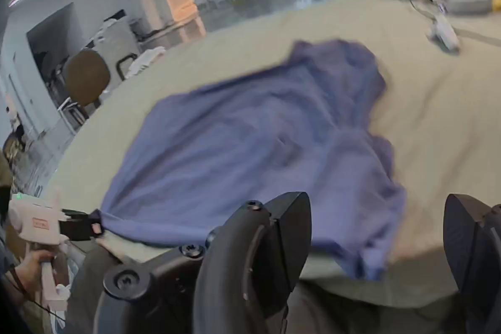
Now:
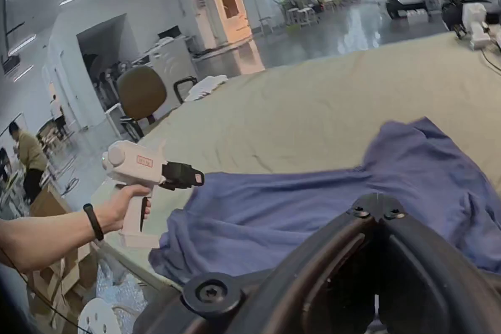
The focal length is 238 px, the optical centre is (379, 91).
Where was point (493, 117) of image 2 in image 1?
[410, 54]
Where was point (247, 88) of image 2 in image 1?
[183, 54]
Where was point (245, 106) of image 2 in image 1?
[177, 70]
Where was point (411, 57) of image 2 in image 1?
[340, 10]
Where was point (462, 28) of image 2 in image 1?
out of view
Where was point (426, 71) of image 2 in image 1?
[351, 20]
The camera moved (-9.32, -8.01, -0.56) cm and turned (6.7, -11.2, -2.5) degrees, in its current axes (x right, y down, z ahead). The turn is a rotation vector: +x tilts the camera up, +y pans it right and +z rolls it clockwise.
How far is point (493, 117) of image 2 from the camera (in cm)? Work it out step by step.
In image 1: (410, 54)
Lens distortion: too large to triangulate
Estimated depth ≈ 52.1 cm
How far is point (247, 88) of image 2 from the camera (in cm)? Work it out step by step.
In image 1: (183, 54)
Lens distortion: too large to triangulate
Estimated depth ≈ 103.8 cm
